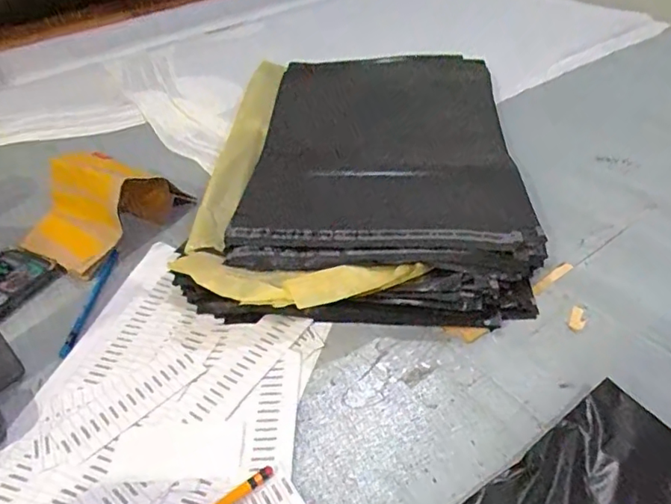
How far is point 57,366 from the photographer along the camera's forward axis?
0.471 meters

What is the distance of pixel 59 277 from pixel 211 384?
236 millimetres

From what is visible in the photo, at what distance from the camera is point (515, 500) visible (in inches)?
13.44

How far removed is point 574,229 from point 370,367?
0.267 meters

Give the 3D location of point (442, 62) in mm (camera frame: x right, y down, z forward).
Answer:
(164, -289, 818)

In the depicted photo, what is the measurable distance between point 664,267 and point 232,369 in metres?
0.411

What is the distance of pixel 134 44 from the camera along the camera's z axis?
1131mm

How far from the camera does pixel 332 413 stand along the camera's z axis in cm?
40.9

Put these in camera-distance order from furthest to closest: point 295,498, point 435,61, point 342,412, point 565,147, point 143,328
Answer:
point 435,61 → point 565,147 → point 143,328 → point 342,412 → point 295,498

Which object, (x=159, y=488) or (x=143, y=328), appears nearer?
(x=159, y=488)

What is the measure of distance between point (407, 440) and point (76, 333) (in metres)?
0.317

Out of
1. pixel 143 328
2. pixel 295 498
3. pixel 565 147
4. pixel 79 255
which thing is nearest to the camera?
pixel 295 498

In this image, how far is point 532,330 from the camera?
45.6 centimetres

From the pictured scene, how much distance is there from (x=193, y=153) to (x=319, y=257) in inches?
13.52

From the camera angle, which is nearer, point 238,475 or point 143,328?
point 238,475

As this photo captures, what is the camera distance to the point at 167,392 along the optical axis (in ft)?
1.429

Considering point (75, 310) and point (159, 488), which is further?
point (75, 310)

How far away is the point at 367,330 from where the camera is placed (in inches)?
18.45

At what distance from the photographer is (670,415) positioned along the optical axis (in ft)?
1.250

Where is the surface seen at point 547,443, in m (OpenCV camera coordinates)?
(0.147, 0.133, 0.370)

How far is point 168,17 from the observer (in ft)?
3.807

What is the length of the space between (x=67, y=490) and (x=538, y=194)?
515 mm

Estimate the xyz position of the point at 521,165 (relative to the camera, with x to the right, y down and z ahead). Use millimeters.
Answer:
(218, -101, 628)
